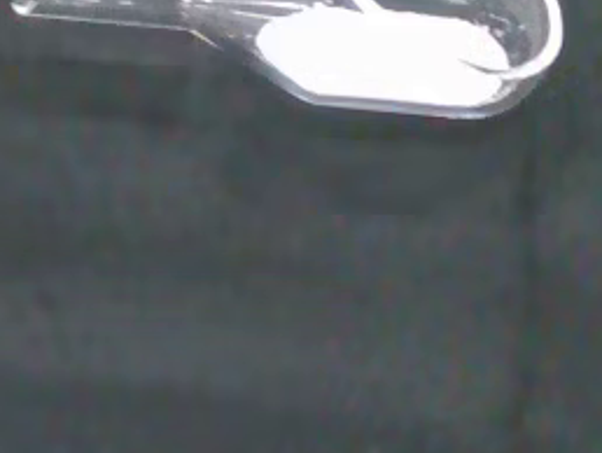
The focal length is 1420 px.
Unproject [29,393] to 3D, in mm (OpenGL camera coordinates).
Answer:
(-49, -30, -251)

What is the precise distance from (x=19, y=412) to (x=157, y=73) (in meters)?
0.078

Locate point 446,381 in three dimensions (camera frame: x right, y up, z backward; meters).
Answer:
(0.026, -0.028, -0.258)

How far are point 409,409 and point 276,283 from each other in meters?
0.034

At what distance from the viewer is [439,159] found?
0.282 meters

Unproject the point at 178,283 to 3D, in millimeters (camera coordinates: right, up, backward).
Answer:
(-23, -11, -264)

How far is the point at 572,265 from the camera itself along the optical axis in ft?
0.894

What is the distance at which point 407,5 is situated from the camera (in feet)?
0.926

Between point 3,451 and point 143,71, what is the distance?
0.085 metres

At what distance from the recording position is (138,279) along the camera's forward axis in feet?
0.866

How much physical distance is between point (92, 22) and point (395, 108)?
2.53 inches

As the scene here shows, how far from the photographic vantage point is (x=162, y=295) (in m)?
0.263

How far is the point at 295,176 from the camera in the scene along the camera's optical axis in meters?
0.278

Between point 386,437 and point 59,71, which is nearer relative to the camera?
point 386,437

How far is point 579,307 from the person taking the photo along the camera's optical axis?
0.268 metres

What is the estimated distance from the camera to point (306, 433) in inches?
9.88

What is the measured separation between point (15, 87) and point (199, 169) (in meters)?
0.042

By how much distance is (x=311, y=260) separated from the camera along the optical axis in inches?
10.58

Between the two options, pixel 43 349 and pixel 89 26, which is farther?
pixel 89 26
